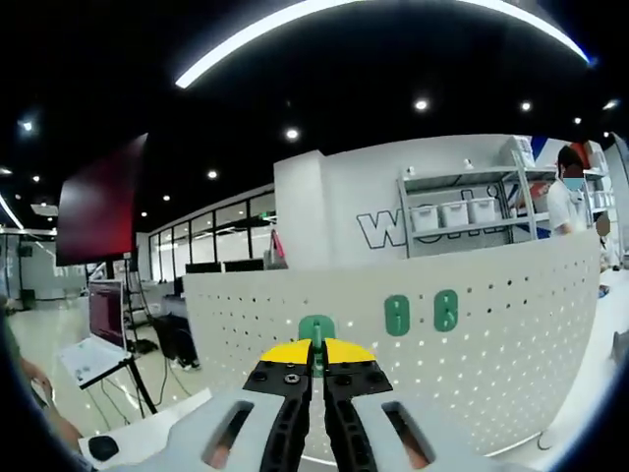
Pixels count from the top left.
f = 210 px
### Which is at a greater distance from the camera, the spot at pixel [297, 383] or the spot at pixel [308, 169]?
the spot at pixel [308, 169]

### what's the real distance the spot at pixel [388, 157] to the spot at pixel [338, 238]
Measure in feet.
roughly 4.3 ft

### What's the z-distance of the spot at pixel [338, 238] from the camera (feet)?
roughly 8.9 ft

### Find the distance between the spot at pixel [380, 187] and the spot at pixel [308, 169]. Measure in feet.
roughly 3.2 ft

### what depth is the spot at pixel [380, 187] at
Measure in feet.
roughly 8.3 ft

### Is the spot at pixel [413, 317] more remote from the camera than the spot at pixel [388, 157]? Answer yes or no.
no

